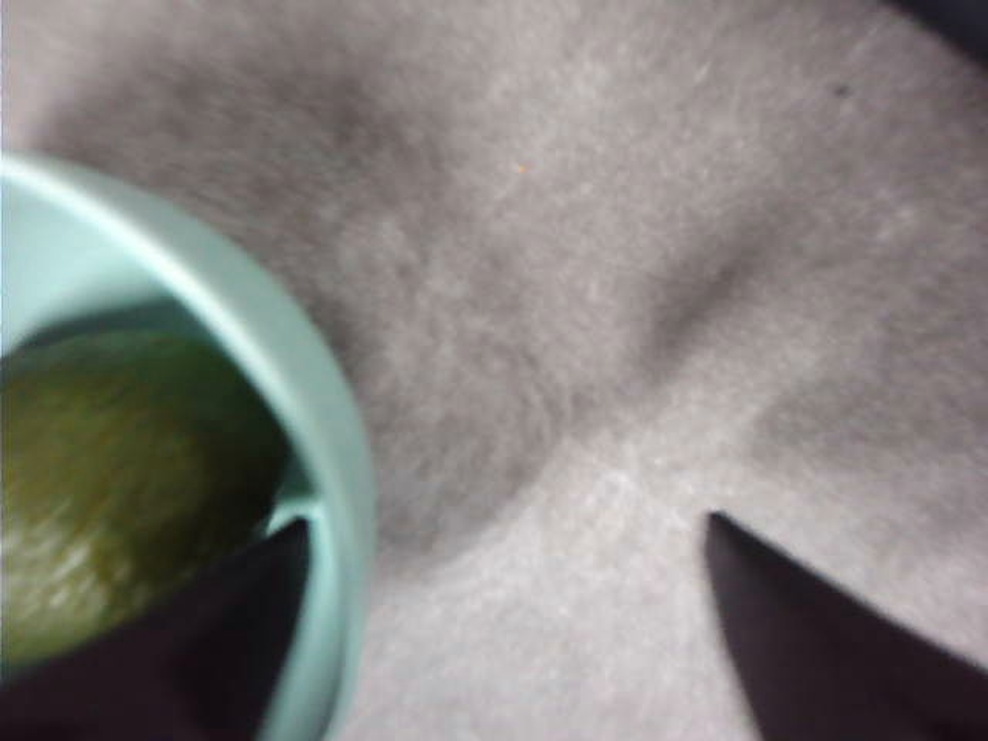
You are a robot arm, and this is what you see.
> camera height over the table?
Roughly 135 mm
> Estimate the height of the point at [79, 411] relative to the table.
Roughly 42 mm
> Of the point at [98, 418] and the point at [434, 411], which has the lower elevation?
The point at [434, 411]
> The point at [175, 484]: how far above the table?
Roughly 43 mm
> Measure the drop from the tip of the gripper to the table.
Roughly 26 mm
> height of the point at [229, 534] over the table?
Roughly 38 mm
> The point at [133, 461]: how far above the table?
Roughly 45 mm
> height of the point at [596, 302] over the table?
Roughly 0 mm
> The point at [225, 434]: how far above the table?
Roughly 34 mm
